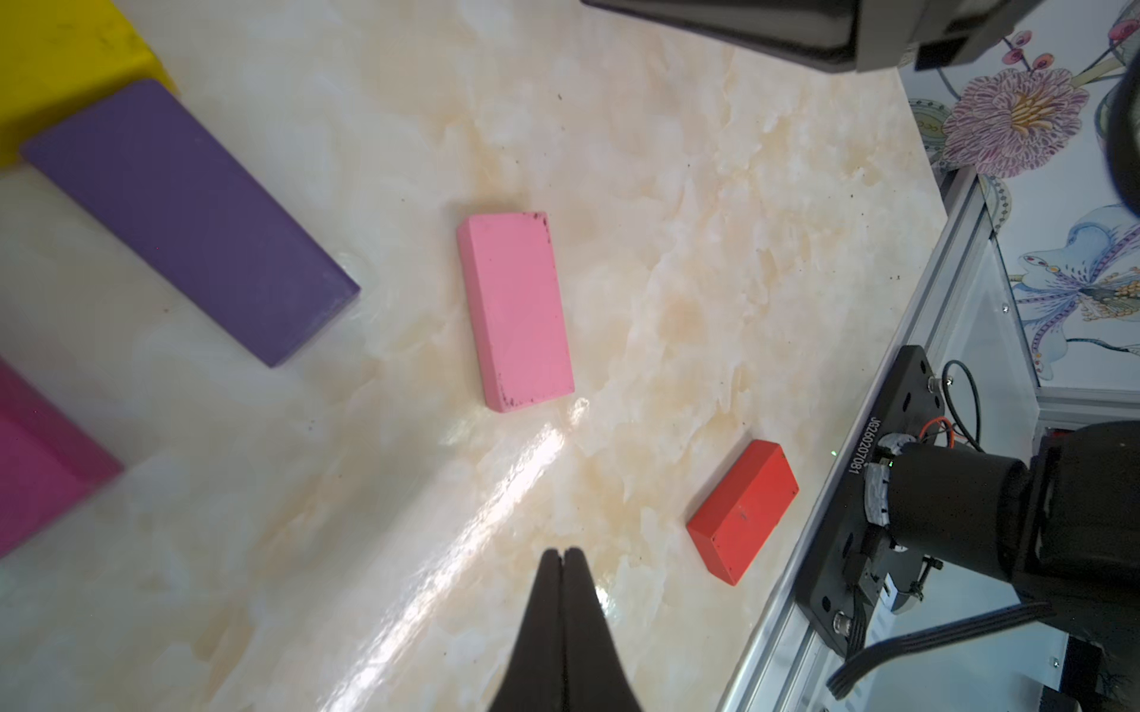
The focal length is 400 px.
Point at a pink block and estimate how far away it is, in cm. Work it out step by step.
Position in the image: (504, 243)
Edge pixels: (471, 316), (560, 302)
Size in the image = √((560 − 471)² + (316 − 302)²) = 90 px
Physical size ≈ 3.1 cm
Distance from the camera = focal length × physical size / size in the image = 400 × 3.1 / 90 = 13.8 cm
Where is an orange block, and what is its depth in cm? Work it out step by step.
Position in the image: (734, 523)
Edge pixels: (705, 564), (782, 451)
Size in the image = √((782 − 705)² + (564 − 451)²) = 137 px
Physical size ≈ 6.4 cm
Distance from the camera = focal length × physical size / size in the image = 400 × 6.4 / 137 = 18.7 cm
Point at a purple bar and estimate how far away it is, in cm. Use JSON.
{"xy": [132, 156], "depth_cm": 8.7}
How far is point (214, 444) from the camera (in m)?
0.104
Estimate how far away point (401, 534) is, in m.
0.127
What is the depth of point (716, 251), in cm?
19.8
